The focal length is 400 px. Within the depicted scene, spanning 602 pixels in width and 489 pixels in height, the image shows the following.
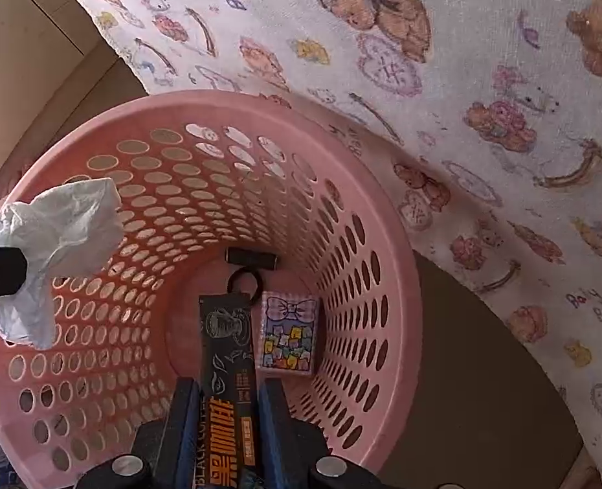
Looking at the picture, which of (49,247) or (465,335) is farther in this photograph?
(465,335)

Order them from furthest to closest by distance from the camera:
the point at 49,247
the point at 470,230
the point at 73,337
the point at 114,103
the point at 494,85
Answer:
the point at 114,103, the point at 73,337, the point at 470,230, the point at 49,247, the point at 494,85

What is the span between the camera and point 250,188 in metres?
0.272

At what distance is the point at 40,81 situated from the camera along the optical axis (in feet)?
1.182

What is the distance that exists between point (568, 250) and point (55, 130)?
536 mm

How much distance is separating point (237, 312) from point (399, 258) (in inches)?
3.02

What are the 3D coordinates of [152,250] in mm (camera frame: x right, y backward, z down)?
(-127, -325, 4)

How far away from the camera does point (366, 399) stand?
0.189 m

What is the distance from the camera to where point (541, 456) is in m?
0.323

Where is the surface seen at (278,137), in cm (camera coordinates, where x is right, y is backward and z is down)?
(-1.0, -19.9, -5.5)

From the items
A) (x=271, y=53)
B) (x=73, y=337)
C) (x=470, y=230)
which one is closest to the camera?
(x=271, y=53)

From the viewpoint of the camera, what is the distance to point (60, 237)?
0.446ft

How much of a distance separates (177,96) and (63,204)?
0.088 meters

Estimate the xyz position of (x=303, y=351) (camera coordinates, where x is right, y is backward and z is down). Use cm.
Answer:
(0.4, -34.7, 9.5)

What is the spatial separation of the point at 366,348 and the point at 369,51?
0.511ft

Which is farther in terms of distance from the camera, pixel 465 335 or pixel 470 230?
pixel 465 335

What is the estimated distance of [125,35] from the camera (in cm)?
21.7

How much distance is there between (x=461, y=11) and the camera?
80 mm

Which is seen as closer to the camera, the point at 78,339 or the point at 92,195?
the point at 92,195

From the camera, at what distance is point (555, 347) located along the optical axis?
19.6cm

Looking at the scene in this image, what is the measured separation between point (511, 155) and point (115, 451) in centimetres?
27.5

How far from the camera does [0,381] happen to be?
173 millimetres

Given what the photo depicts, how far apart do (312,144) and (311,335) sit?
0.211m
